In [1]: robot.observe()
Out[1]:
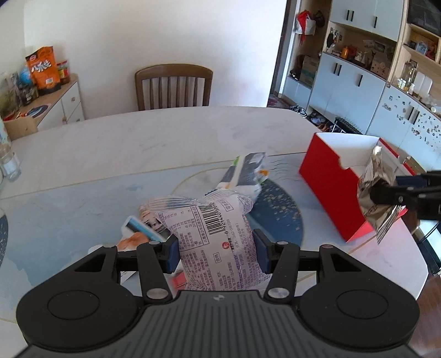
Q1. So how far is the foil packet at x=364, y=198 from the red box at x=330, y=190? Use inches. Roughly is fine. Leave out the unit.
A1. 8

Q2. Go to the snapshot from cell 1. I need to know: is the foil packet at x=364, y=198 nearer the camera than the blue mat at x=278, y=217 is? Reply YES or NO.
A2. YES

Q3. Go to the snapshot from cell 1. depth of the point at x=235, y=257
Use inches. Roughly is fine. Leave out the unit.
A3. 5

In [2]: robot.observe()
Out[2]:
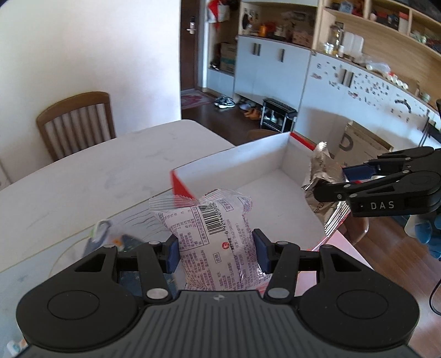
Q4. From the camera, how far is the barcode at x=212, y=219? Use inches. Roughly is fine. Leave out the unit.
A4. 5

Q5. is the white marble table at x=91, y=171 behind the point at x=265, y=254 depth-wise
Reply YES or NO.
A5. YES

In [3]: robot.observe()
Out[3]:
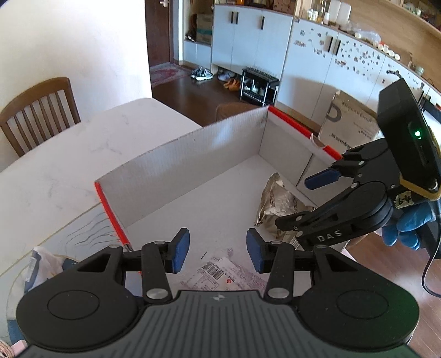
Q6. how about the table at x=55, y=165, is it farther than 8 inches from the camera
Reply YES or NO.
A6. YES

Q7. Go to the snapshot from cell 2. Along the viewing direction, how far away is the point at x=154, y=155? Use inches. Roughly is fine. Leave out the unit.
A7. 20

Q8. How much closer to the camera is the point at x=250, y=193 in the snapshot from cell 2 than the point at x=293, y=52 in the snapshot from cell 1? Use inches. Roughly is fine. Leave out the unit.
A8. 82

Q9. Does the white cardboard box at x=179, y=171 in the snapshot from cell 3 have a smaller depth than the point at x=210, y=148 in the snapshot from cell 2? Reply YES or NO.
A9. YES

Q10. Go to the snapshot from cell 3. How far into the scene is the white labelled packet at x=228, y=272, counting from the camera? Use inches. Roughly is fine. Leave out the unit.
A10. 8

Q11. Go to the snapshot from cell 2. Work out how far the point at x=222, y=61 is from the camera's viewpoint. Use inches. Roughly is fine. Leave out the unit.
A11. 98

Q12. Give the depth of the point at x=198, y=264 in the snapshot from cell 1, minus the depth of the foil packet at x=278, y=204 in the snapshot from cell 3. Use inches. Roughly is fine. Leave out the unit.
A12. -6

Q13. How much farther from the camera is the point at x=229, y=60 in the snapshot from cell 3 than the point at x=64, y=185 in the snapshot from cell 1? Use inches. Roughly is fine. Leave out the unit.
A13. 68

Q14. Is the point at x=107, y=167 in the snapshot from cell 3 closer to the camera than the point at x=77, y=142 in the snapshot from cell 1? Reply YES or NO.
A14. YES

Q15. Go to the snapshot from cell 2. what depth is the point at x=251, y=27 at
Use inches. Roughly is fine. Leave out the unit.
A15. 79

